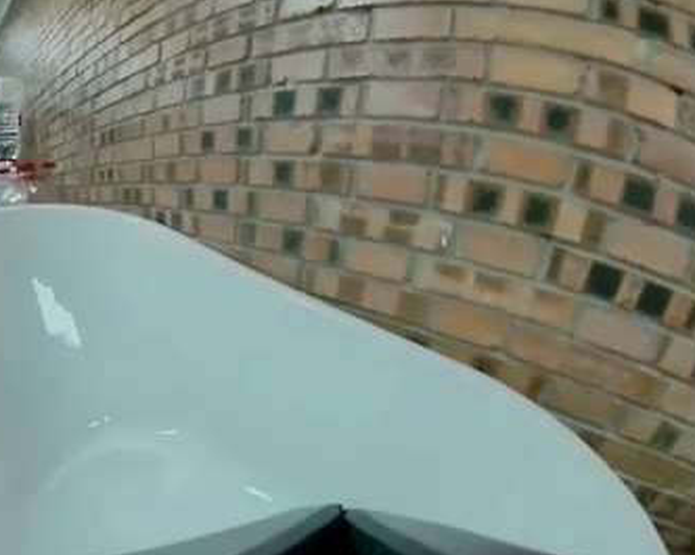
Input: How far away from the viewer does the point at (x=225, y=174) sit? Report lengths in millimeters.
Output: It's about 632 mm away.
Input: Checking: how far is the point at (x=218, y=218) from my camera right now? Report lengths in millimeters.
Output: Looks like 662 mm.
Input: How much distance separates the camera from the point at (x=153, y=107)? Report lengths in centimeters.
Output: Around 70.8 cm.
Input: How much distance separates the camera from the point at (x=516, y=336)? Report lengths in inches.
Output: The camera is 16.8 in from the point at (x=516, y=336).
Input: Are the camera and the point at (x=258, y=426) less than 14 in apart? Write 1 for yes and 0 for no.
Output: 0
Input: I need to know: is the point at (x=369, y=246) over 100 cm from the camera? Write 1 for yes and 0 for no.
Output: 0
